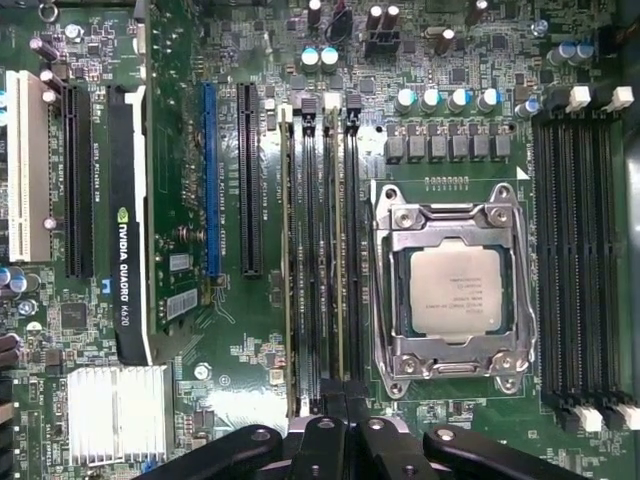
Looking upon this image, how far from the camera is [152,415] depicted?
180 mm

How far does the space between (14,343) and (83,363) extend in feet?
0.11

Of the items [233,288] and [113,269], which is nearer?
[113,269]

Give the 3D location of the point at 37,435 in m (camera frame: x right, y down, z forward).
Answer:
(-0.135, 0.091, 0.187)

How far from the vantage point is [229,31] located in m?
0.19

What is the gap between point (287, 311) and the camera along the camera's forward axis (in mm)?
185

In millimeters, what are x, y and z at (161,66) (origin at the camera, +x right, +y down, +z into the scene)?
(-52, -58, 128)

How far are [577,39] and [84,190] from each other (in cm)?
25.5

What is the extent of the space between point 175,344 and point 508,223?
6.25 inches

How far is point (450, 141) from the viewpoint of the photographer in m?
0.19

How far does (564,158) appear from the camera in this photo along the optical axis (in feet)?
0.63

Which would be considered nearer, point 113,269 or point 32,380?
point 113,269

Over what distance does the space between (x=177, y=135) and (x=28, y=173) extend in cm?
8.5

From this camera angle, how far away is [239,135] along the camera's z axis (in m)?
0.19

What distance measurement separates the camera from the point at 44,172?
184mm

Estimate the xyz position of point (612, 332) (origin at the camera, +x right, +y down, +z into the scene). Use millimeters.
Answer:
(144, 43, 192)

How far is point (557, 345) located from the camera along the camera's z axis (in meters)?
0.19

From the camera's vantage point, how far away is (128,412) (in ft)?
0.59

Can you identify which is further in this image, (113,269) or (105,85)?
(105,85)

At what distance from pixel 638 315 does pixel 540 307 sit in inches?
1.85

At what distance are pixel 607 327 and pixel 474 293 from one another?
0.07 meters
